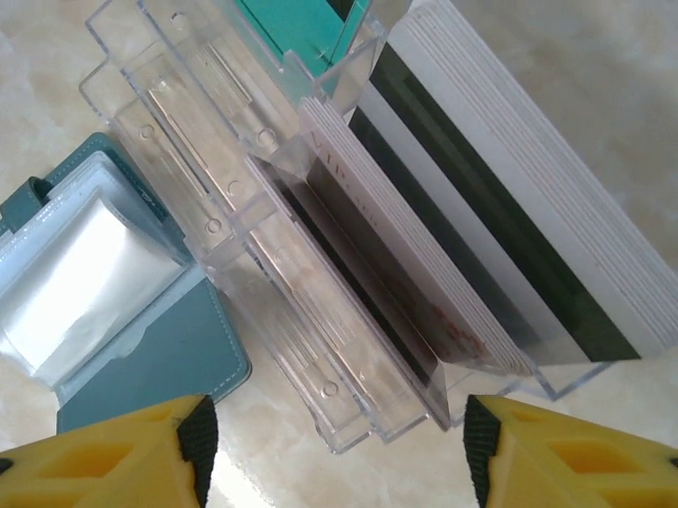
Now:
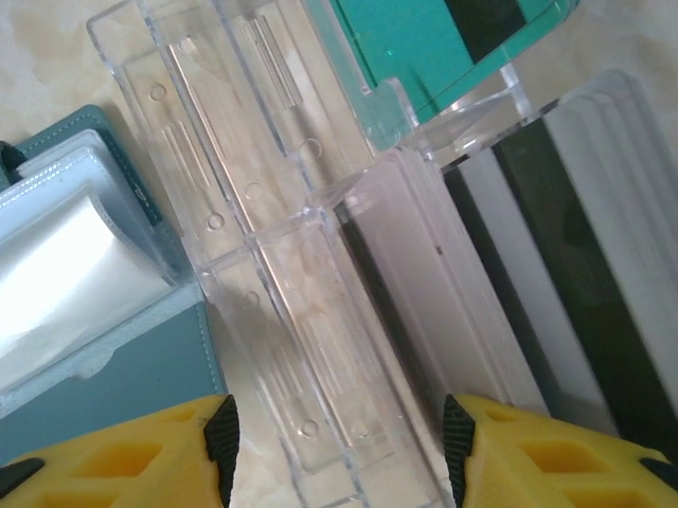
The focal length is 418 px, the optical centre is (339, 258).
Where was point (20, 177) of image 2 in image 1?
[49, 199]
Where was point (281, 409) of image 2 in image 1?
[293, 364]
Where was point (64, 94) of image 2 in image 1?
[76, 130]
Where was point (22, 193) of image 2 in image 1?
[52, 210]
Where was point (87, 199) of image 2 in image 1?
[99, 201]
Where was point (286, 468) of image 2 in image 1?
[306, 417]
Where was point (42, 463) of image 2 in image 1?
on the gripper
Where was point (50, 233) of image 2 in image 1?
[76, 235]
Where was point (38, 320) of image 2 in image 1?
[78, 312]
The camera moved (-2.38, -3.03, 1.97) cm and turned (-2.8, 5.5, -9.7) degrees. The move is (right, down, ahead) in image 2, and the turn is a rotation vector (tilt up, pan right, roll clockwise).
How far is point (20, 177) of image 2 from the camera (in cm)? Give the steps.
In image 1: (49, 199)
Lens distortion: small
Corrected for the turn = (49, 199) rotated by (2.8, -5.5, 9.7) degrees = (-1, 117)
Parallax in y = 117 - 177 = -60 px
Pixels from centre = 117 - 258 = -141 px
Depth = (focal length * move down - pixels from centre * move ahead) / parallax = (418 * (-3.03) - (-141) * 1.97) / (-60) = (-1266.54 - (-277.77)) / (-60) = -988.77 / (-60) = 16.5 cm
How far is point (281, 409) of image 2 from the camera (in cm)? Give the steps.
In image 1: (293, 364)
Lens distortion: small
Corrected for the turn = (293, 364) rotated by (2.8, -5.5, 9.7) degrees = (237, 332)
Parallax in y = 332 - 409 = -77 px
Pixels from centre = 332 - 258 = 74 px
Depth = (focal length * move down - pixels from centre * move ahead) / parallax = (418 * (-3.03) - 74 * 1.97) / (-77) = (-1266.54 - 145.78) / (-77) = -1412.32 / (-77) = 18.3 cm
